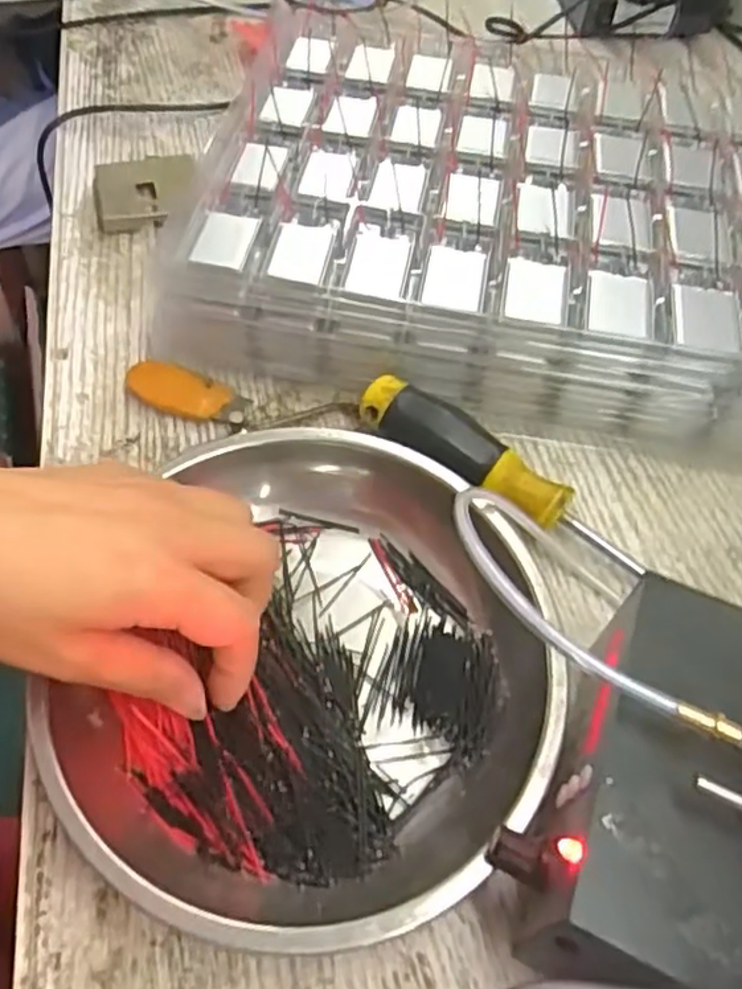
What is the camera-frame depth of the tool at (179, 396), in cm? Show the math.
Edges: (125, 373), (245, 419)
True size parallel to the image plane ≈ 6.5 cm
Size in the image = √((245 − 125)² + (419 − 373)²) = 129 px
Focal length ≈ 760 px
Distance from the camera = focal length × true size ÷ size in the image = 760 × 6.5 ÷ 129 = 38.3 cm
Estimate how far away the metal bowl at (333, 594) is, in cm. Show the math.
Edges: (25, 691), (568, 691)
True size parallel to the image plane ≈ 20.2 cm
Size in the image = 568 − 25 = 543 px
Distance from the camera = focal length × true size ÷ size in the image = 760 × 20.2 ÷ 543 = 28.3 cm
